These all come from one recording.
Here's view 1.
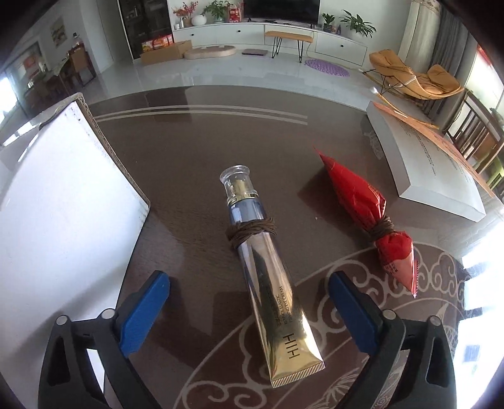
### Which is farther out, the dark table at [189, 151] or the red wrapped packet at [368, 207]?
the dark table

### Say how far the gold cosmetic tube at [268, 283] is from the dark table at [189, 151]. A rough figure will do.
0.13 meters

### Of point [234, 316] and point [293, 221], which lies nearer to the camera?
point [234, 316]

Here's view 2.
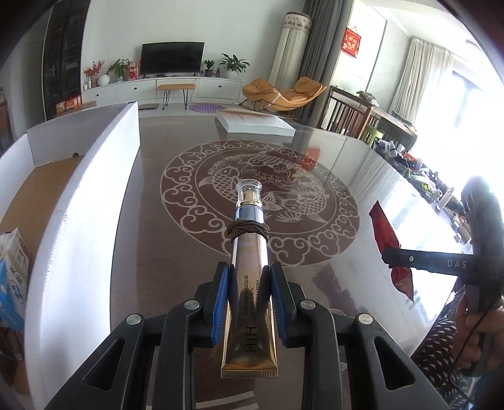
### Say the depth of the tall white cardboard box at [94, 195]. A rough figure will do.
0.14 meters

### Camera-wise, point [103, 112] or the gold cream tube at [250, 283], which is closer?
the gold cream tube at [250, 283]

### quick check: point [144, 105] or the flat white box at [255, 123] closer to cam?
the flat white box at [255, 123]

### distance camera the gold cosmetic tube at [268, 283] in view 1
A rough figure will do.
0.10 meters

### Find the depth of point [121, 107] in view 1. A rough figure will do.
0.22 meters

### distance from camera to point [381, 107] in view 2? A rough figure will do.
2.29 meters

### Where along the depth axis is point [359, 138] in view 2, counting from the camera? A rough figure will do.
1.82 meters

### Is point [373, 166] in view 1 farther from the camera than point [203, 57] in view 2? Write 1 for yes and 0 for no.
0

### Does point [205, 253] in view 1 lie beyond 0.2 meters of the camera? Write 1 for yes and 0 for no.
0

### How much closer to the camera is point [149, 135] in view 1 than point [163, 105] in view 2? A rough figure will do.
1.93 meters

